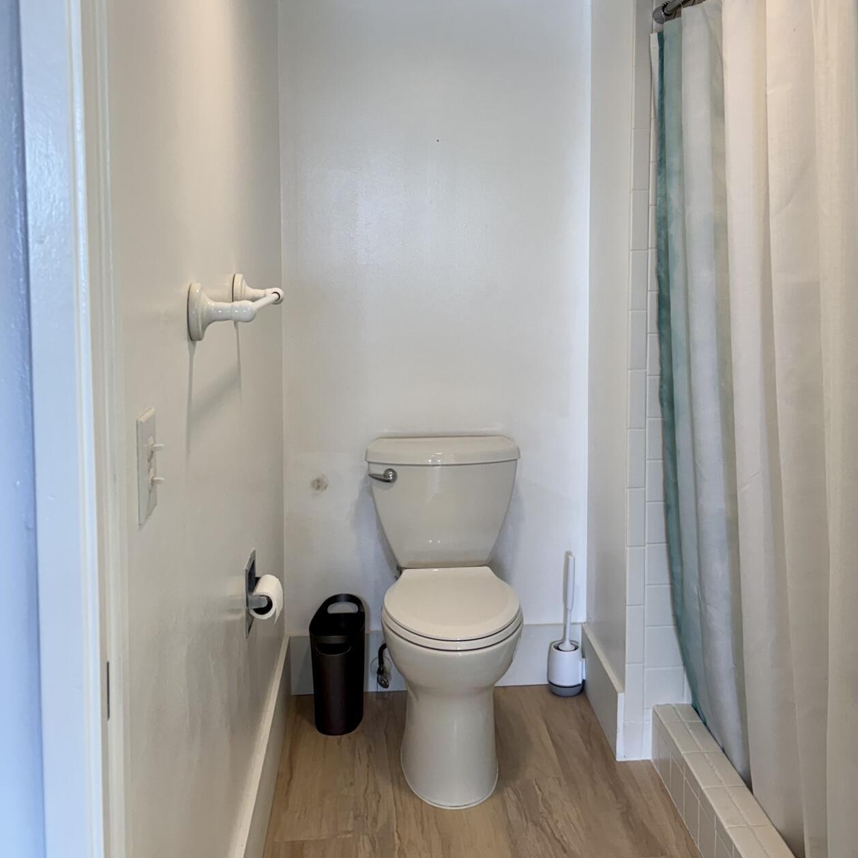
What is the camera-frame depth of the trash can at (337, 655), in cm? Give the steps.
Opposite edges: (337, 594), (337, 735)
Real size across the line of sight ≈ 40.4 cm
Apparent size = 735 - 594 = 141 px
Focal length ≈ 1020 px
Distance = focal length · real size / apparent size = 1020 · 40.4 / 141 = 292.3 cm
